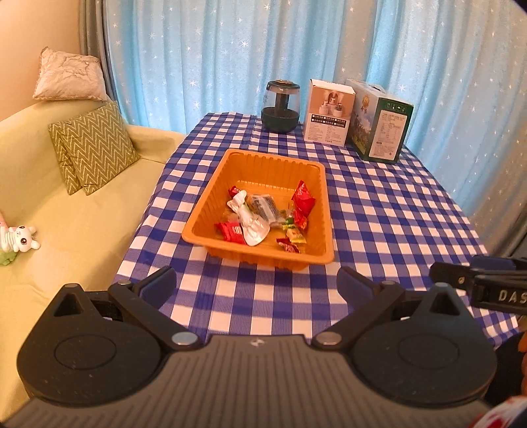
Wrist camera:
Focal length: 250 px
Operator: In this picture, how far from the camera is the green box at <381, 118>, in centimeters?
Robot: The camera is separated from the green box at <381, 118> by 58.6 cm.
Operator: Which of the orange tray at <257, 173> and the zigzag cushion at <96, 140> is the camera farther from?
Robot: Measured from the camera, the farther of the orange tray at <257, 173> and the zigzag cushion at <96, 140> is the zigzag cushion.
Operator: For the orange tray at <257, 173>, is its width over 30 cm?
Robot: No.
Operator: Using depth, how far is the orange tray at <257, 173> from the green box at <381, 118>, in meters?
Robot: A string stretched from the orange tray at <257, 173> to the green box at <381, 118> would measure 0.389 m.
